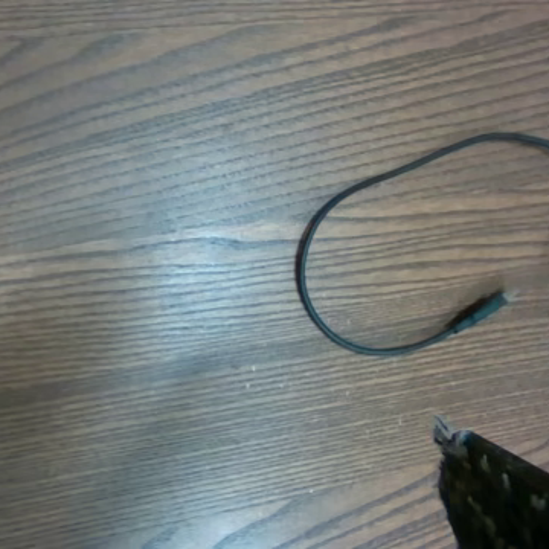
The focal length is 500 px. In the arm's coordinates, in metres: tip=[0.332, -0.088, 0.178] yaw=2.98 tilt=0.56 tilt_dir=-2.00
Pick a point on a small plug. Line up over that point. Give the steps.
Small plug: pixel (491, 302)
Going straight down, the gripper lands at: (150, 361)
Error right in the picture ~ 0.214 m
Error up in the picture ~ 0.036 m
Picture right, in the arm's axes = (cos(yaw), sin(yaw)) = (cos(2.98), sin(2.98)) = (-0.987, 0.161)
Picture up, in the arm's axes = (-sin(yaw), cos(yaw)) = (-0.161, -0.987)
Move = error right * picture right + error up * picture up = 0.214 * (-0.987, 0.161) + 0.036 * (-0.161, -0.987) = (-0.217, -0.001) m
Target = tip + move = (0.332, -0.088) + (-0.217, -0.001) = (0.115, -0.089) m
Distance to move = sqrt((-0.217)**2 + (-0.001)**2) = 0.217 m
Lined up before moving (within 0.02 m)? 0.217 >= 0.02, so no
